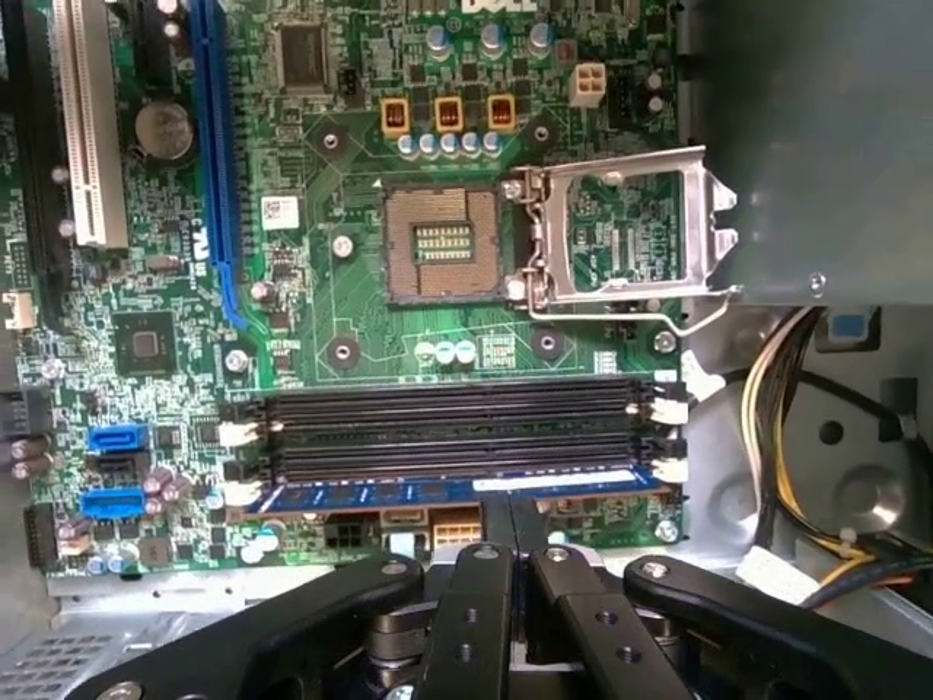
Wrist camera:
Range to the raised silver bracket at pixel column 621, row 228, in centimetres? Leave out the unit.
20.9
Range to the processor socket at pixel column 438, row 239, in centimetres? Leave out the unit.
20.7
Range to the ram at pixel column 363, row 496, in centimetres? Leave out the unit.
19.4
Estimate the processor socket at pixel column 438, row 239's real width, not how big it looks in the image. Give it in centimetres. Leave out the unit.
3.9
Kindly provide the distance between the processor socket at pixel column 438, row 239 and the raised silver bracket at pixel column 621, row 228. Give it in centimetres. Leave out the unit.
6.7
